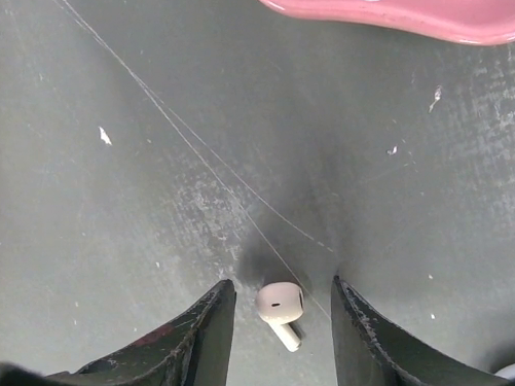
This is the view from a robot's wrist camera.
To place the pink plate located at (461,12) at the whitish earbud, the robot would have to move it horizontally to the left in the image.
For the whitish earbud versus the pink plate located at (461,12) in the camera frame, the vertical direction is down.
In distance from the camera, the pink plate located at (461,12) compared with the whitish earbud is closer.
